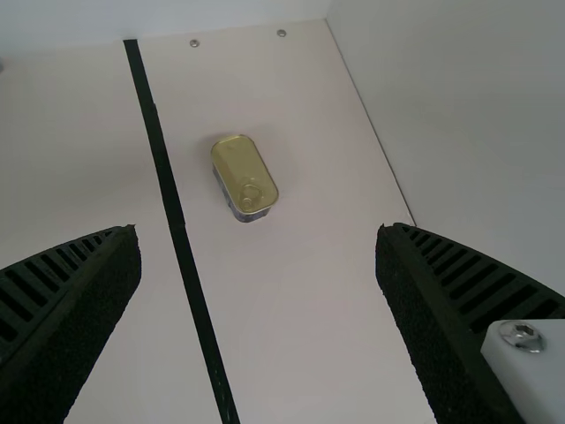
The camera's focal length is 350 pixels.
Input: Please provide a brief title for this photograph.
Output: Tin Between Gripper Fingers
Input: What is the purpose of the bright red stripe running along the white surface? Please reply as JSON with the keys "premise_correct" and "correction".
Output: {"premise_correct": false, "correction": "The stripe on the white surface is black or very dark, not bright red, and its purpose cannot be determined from the photograph."}
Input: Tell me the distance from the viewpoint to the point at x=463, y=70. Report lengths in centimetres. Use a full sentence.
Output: The camera is separated from the point at x=463, y=70 by 35.9 centimetres.
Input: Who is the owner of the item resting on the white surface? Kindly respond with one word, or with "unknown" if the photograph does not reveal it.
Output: Unknown
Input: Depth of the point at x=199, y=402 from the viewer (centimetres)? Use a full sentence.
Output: Relative to the camera, the point at x=199, y=402 sits at a depth of 36.9 centimetres.
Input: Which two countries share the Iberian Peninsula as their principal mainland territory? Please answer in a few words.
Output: Spain and Portugal
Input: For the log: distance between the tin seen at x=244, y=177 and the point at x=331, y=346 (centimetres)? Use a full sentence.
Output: The estimated distance from the point at x=331, y=346 to the tin seen at x=244, y=177 is 22.7 centimetres.
